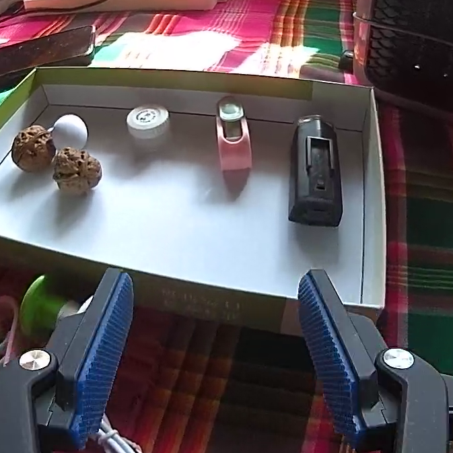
**If the pink clip at x=235, y=147 were shoved sideways into the small heater at x=441, y=22, which side of the pink clip at x=235, y=147 would take the hit, left or right, as the camera sees it?**
right

**Should I advise someone starting from the small heater at x=441, y=22 to search to the right in the image for the pink clip at x=235, y=147?**
no

**If the black lighter at x=314, y=159 were shoved to the right across the picture, would it head toward the middle or the edge?**
the edge

**If y increases upward from the bottom of the image, is the y of the small heater at x=441, y=22 minus the y of the pink clip at x=235, y=147 positive or negative?**
positive

